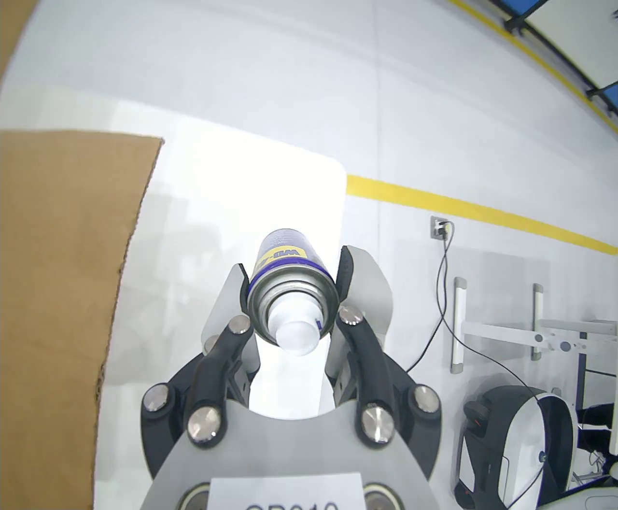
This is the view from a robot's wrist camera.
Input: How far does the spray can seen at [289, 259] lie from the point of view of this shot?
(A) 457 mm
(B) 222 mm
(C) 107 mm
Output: C
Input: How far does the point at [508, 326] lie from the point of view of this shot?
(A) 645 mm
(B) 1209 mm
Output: B
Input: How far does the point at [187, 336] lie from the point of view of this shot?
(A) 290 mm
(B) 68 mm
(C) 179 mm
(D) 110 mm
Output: A
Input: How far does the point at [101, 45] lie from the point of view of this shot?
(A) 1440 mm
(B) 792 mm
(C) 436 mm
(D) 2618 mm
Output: B
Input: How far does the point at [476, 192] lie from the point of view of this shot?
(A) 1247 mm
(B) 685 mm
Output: A
